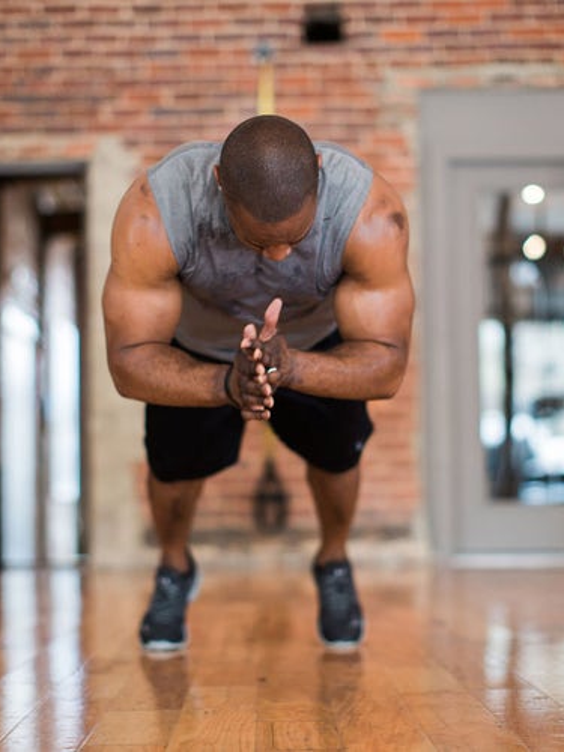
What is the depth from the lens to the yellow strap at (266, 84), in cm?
591.0
